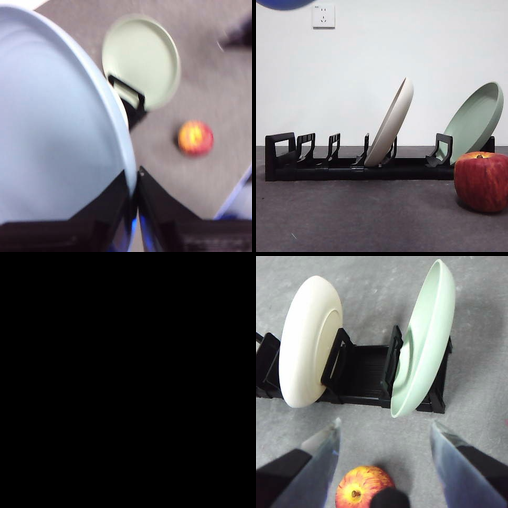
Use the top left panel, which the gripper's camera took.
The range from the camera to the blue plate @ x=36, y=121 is 169 mm.
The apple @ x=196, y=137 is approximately 71 mm in width.
